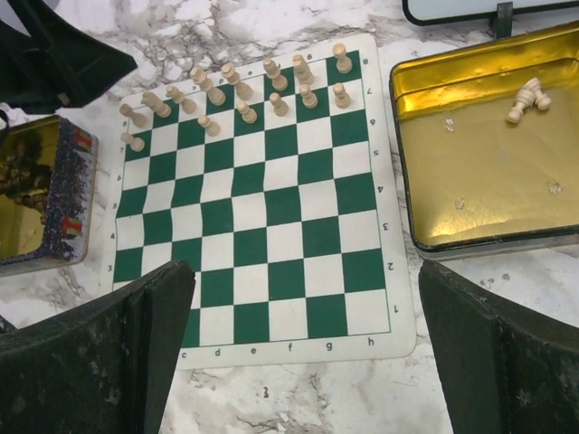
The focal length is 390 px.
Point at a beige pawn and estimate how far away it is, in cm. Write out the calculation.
Position in the image: (138, 117)
Endpoints: (121, 107), (145, 124)
Apparent size = √((145 - 121)² + (124 - 107)²) = 29 px
Actual size ≈ 3.3 cm
Depth = focal length × actual size / apparent size = 390 × 3.3 / 29 = 44.4 cm
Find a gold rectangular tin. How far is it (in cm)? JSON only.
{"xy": [548, 181], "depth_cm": 33.0}
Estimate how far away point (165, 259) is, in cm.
41.9
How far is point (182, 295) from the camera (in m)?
0.137
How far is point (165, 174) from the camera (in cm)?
45.1
